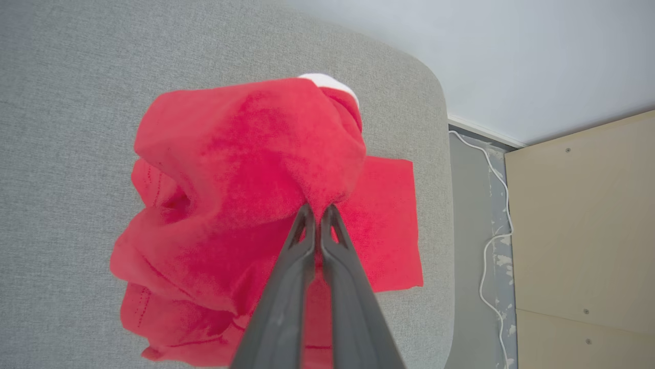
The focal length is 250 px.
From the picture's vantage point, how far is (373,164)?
296mm

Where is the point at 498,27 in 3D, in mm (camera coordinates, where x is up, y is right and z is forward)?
(301, 330, 469)

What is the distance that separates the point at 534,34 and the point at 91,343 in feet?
2.561

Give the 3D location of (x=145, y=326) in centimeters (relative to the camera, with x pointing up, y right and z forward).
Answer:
(-8.4, -10.8, 14.4)

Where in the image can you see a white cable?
(509, 220)

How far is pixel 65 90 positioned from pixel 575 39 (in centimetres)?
78.8

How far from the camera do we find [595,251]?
71.4cm

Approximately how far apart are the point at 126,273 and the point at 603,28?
30.59 inches

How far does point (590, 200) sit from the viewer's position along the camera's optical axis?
2.419 feet

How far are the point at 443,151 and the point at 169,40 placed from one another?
0.387 m

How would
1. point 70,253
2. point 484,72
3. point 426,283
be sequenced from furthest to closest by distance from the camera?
point 484,72 > point 426,283 > point 70,253

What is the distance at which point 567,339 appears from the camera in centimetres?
74.0

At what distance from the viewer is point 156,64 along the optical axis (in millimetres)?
230

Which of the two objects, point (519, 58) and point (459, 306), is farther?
point (459, 306)

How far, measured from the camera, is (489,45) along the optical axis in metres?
0.514

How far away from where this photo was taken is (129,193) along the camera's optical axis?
0.667 feet

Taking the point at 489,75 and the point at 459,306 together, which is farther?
the point at 459,306

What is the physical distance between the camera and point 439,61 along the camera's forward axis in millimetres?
576

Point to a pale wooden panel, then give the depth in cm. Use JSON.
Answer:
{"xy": [584, 246], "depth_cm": 74.1}
